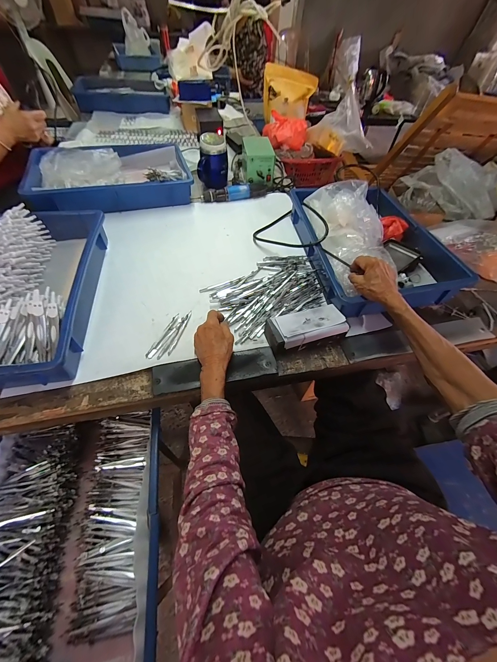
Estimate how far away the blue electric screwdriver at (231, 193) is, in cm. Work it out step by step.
Edge pixels: (199, 197), (272, 189)
Real span across the view ≈ 23.2 cm
Span in the image = √((272 - 199)² + (197 - 189)²) = 73 px
Focal length ≈ 250 px
Distance = focal length · real span / span in the image = 250 · 23.2 / 73 = 79.5 cm
